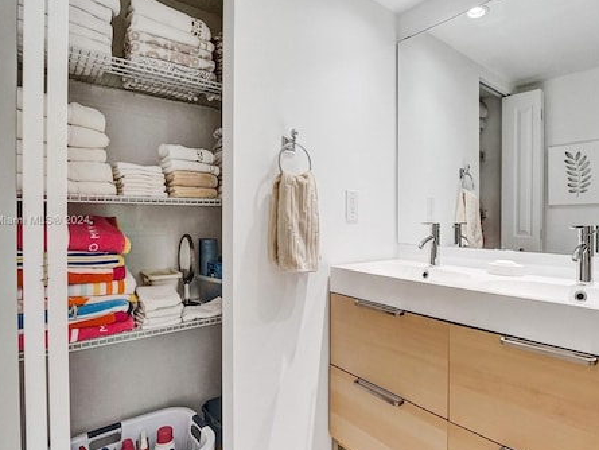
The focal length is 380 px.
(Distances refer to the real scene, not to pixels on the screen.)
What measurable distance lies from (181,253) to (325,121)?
0.86 metres

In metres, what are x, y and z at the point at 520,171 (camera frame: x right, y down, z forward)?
(0.97, -0.23, 1.54)

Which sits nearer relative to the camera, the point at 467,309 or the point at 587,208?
the point at 467,309

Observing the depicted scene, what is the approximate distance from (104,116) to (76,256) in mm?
560

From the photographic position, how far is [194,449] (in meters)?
1.65

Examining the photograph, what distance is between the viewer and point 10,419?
599mm

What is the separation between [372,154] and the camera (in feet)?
6.04

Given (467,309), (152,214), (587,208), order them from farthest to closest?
1. (152,214)
2. (587,208)
3. (467,309)

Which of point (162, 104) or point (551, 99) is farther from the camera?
point (162, 104)

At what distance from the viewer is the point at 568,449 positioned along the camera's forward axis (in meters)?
0.88

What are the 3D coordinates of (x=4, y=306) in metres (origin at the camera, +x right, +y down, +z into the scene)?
(-0.41, 0.11, 0.60)

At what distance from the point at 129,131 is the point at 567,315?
1.71 meters

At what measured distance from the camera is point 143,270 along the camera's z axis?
1.71 m

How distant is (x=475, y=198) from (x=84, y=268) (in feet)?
5.22

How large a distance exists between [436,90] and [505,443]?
5.07ft

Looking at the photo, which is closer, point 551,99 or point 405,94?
point 551,99

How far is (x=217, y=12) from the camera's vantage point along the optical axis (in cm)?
191

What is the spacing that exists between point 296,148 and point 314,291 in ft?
1.97

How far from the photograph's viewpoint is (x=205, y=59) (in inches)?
61.4

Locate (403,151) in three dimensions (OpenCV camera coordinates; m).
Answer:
(0.56, -0.39, 1.95)

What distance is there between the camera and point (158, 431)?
63.4 inches

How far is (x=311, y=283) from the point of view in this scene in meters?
1.61

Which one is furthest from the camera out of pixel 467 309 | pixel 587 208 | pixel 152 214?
pixel 152 214
